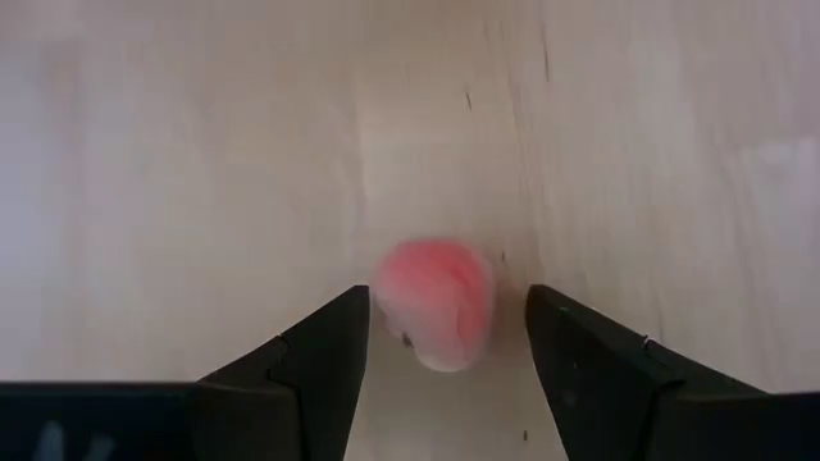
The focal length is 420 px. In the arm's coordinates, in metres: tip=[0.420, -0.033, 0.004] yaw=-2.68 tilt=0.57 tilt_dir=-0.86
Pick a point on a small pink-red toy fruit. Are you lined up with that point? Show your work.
Small pink-red toy fruit: pixel (437, 305)
Spot straight below the gripper: (452, 307)
Offset right in the picture ≈ -0.002 m
Offset up in the picture ≈ 0.000 m
Picture right, in the arm's axes = (cos(yaw), sin(yaw)) = (cos(-2.68), sin(-2.68)) = (-0.895, -0.445)
Picture up, in the arm's axes = (-sin(yaw), cos(yaw)) = (0.445, -0.895)
Move = offset right · picture right + offset up · picture up = -0.002 · (-0.895, -0.445) + 0.000 · (0.445, -0.895) = (0.002, 0.001) m
Target = tip + move = (0.420, -0.033) + (0.002, 0.001) = (0.422, -0.032) m
Length of the move = √(0.002² + 0.001²) = 0.002 m
Lined up (within 0.02 m)? 0.002 < 0.02, so yes
